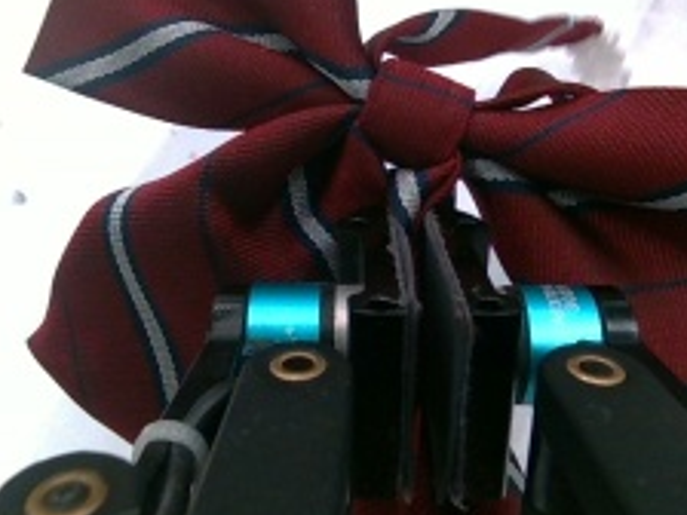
(1) With the knot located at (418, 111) as the reference, is the necktie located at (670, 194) to its left or right in the image?
A. right
B. left
Solution: A
(2) I need to know whether the knot is too wide for fingers that open to 3 centimetres. Is it?
A. Yes
B. No
Solution: B
(3) To get to the necktie, what vertical direction in the photo does the knot need to move in?
A. down
B. up
Solution: A
